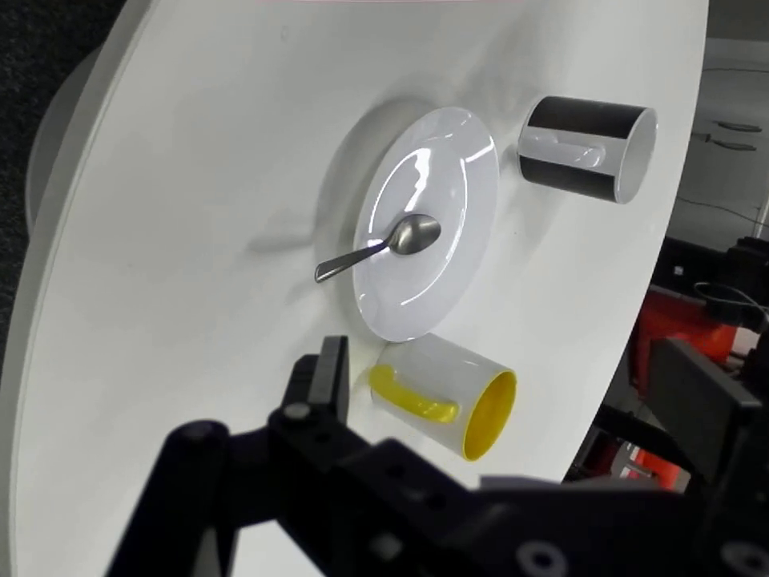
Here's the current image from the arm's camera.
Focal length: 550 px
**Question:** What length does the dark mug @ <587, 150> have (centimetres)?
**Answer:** 13.1

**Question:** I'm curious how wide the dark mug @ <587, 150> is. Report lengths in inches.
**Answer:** 3.3

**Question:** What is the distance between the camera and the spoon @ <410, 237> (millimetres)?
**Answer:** 421

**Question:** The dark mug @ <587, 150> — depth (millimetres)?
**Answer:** 478

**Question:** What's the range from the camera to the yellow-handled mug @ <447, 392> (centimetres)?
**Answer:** 42.4

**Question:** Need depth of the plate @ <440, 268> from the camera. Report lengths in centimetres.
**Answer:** 48.5

